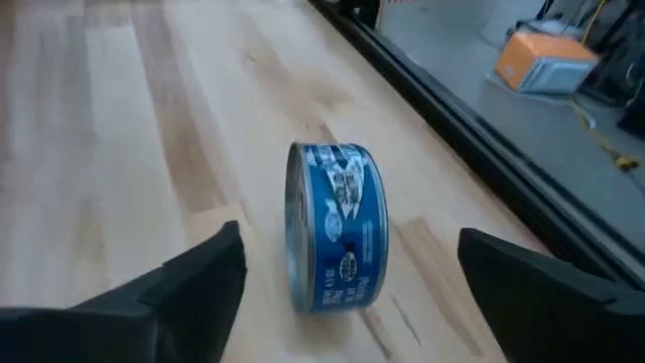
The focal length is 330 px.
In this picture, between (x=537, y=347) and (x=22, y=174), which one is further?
(x=22, y=174)

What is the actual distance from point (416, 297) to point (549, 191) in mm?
142

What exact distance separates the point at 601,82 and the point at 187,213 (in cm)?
316.6

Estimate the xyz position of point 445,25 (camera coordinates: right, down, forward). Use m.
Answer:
(1.030, -1.366, 2.831)

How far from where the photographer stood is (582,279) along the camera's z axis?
0.069m

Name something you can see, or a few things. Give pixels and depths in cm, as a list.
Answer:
- tin (338, 227): 13.0 cm

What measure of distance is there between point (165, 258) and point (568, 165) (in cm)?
210.4

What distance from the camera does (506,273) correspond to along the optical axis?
0.271 ft

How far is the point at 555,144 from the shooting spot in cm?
187.8

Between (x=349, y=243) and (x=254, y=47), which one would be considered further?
(x=254, y=47)

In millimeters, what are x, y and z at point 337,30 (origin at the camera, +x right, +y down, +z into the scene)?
(13, -196, 420)

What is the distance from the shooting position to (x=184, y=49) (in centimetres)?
34.2

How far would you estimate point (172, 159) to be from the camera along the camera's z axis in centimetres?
24.0

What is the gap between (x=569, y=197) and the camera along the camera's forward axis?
24.7cm

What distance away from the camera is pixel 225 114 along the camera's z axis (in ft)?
0.924

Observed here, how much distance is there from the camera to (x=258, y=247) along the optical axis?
202 millimetres

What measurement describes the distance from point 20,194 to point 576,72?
281.7 cm

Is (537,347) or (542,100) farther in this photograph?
(542,100)
